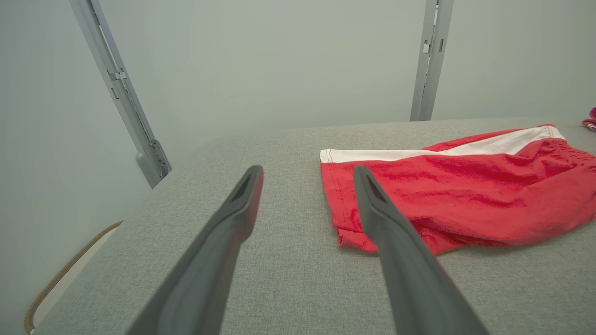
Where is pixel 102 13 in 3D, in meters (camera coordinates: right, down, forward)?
(-0.609, -0.457, 0.670)

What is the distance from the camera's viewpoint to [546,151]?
0.260m

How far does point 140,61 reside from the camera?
2.460 feet

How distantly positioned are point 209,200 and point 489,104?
3.010ft

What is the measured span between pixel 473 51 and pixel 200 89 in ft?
2.915

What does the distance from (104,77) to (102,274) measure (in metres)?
0.650

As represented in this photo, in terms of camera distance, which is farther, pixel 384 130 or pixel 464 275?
pixel 384 130

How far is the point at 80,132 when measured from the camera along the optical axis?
56.4cm

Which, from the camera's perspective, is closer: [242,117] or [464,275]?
[464,275]

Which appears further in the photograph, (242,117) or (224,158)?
(242,117)

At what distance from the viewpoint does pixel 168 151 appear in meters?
0.931

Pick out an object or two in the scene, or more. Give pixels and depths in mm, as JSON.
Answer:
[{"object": "shorts", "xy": [466, 195], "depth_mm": 245}]

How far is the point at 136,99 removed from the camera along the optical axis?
807 millimetres

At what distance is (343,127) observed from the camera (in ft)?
1.643

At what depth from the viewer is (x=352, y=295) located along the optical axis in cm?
19.8

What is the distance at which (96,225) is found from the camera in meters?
0.593

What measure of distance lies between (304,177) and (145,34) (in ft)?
2.463

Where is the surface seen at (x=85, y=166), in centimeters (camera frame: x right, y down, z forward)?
(-55.7, 1.7, 57.6)
